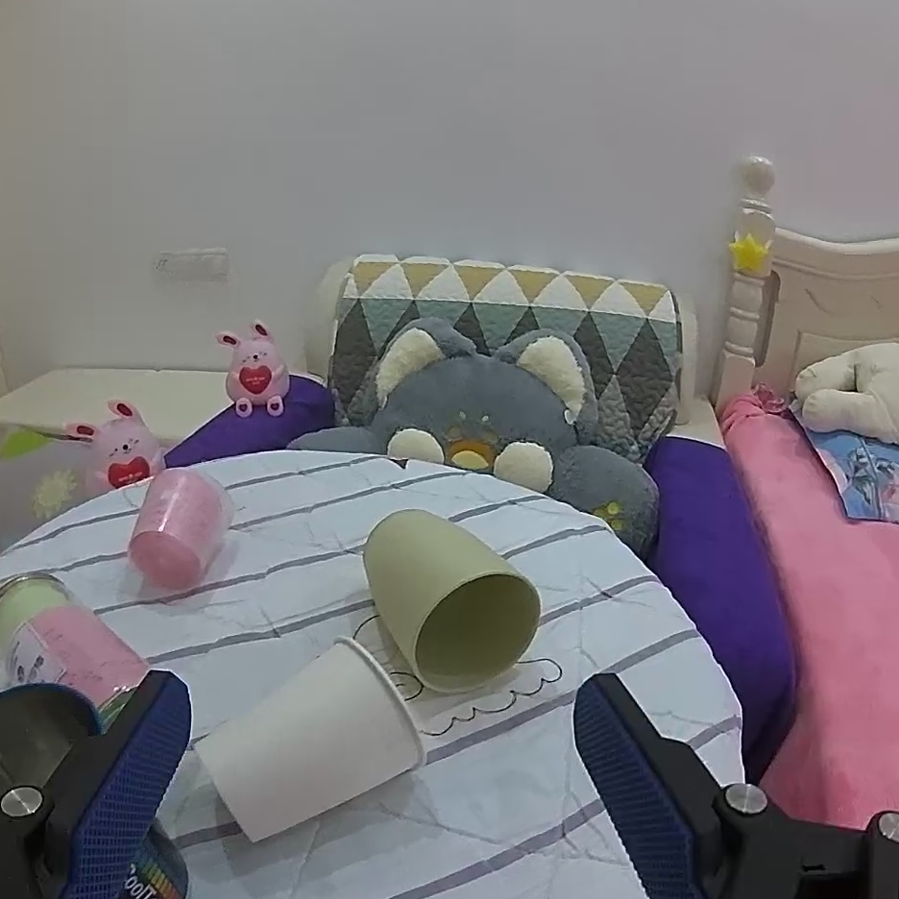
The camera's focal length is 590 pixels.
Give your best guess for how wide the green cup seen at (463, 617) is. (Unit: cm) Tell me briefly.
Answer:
About 7 centimeters, judging by the image.
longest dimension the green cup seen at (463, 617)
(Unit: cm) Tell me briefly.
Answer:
My estimate is 11 centimeters.
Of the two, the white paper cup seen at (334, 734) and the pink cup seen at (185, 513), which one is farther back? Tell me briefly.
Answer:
Looks like the pink cup.
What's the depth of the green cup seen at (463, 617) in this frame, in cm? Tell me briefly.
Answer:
Depth: 34 centimeters.
